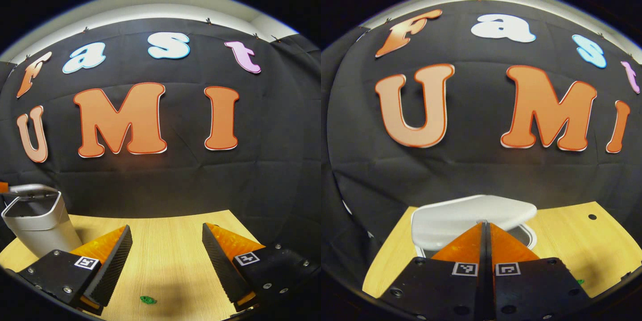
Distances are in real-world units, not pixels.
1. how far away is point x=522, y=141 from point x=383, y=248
753 mm.
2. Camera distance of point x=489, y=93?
399 mm.
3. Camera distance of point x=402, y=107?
410 mm.
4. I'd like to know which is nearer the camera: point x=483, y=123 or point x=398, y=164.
Point x=483, y=123.
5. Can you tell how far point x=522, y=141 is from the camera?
468 mm.
